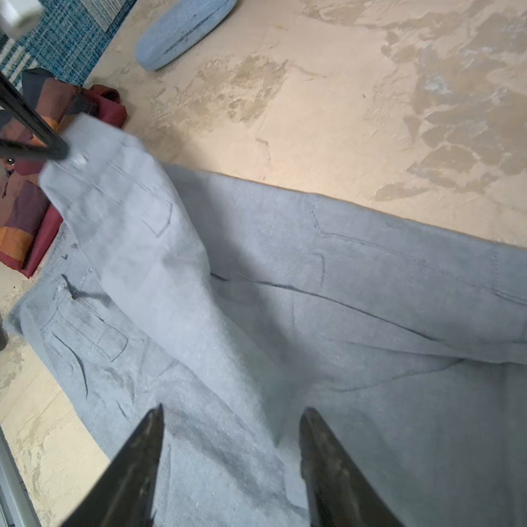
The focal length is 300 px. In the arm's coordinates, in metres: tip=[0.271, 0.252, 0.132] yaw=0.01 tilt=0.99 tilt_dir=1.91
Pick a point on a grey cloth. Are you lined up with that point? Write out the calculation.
Grey cloth: at (492, 443)
Spot straight below the gripper: (309, 419)
Offset right in the image ≈ 0.089 m
Offset up in the image ≈ -0.011 m
Image right, in the arm's axes = (cos(yaw), sin(yaw)) = (cos(0.01), sin(0.01)) = (1.000, 0.010)
Image up, in the arm's axes = (-sin(yaw), cos(yaw)) = (-0.010, 1.000)
Move = offset right · image right + offset up · image up = 0.089 · (1.000, 0.010) + (-0.011) · (-0.010, 1.000) = (0.089, -0.010) m
Target = tip + move = (0.271, 0.252) + (0.089, -0.010) = (0.360, 0.242) m
Length of the move = √(0.089² + (-0.010)²) = 0.090 m
Lined up (within 0.02 m)? 0.090 ≥ 0.02, so no
